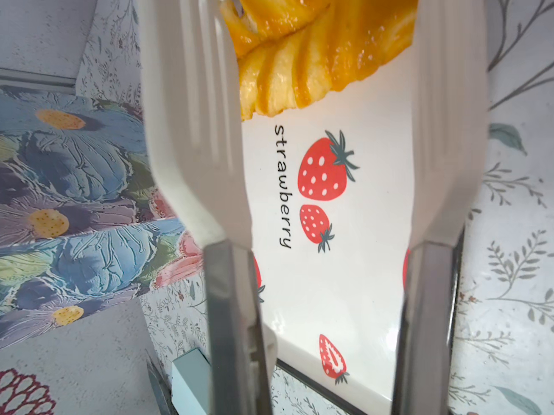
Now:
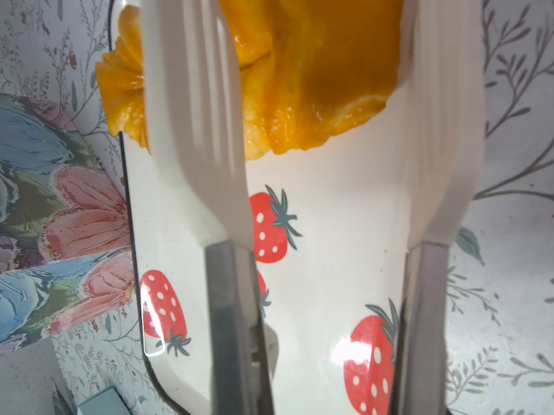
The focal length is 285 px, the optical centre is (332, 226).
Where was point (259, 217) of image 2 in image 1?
[321, 160]
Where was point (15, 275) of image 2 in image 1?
[136, 227]
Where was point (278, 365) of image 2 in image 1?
[343, 292]
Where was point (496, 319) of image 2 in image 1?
[542, 202]
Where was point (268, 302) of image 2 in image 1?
[332, 236]
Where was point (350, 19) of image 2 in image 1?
out of view
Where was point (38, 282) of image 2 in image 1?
[150, 235]
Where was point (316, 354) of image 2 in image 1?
[377, 273]
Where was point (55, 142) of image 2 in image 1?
hidden
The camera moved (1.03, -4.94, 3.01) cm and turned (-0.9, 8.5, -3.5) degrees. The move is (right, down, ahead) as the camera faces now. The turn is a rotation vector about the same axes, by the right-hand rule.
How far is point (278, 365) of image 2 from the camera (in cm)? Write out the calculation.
In image 1: (343, 292)
Lens distortion: small, but non-square pixels can throw off triangulation
Estimated depth ≈ 21.4 cm
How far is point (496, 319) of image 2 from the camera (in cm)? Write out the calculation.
In image 1: (542, 202)
Lens distortion: small, but non-square pixels can throw off triangulation
Estimated depth ≈ 13.5 cm
